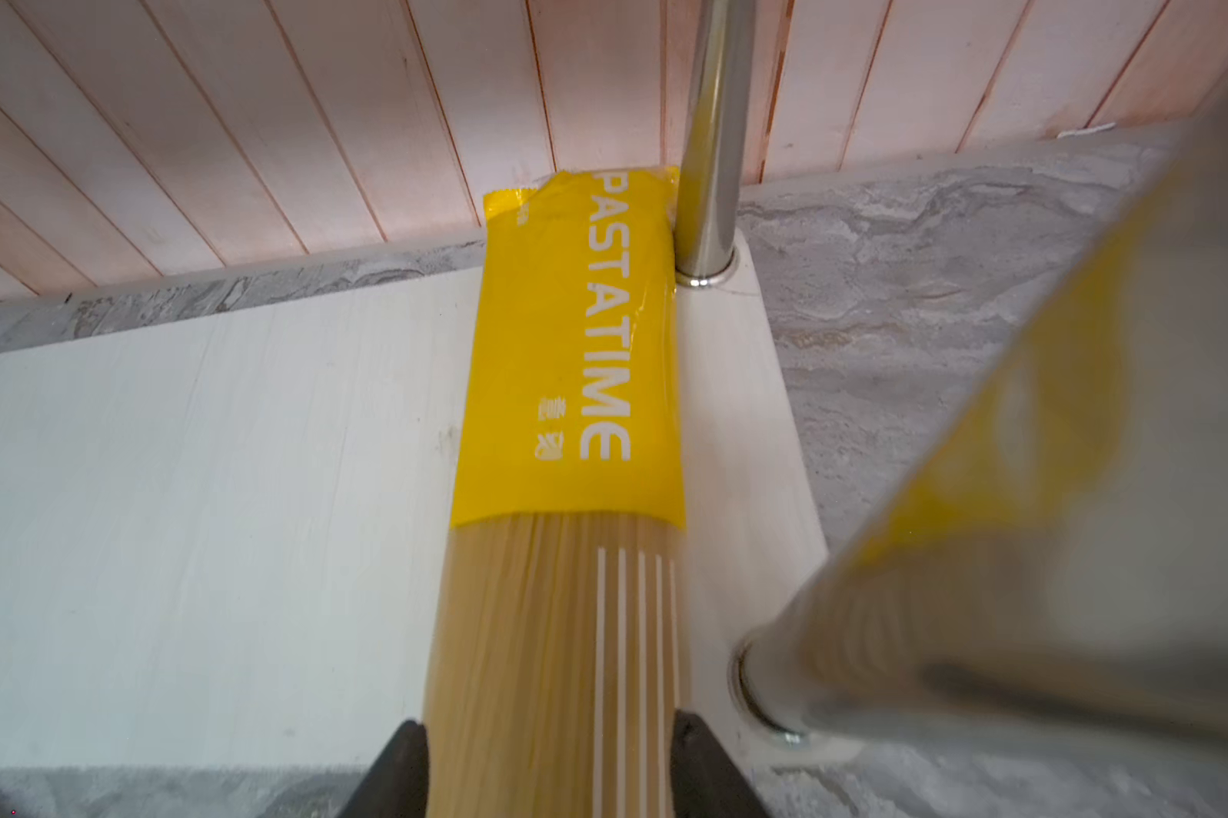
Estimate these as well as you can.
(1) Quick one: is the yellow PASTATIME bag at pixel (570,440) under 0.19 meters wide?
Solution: Yes
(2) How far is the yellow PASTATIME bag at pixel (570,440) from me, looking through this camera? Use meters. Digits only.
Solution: 0.169
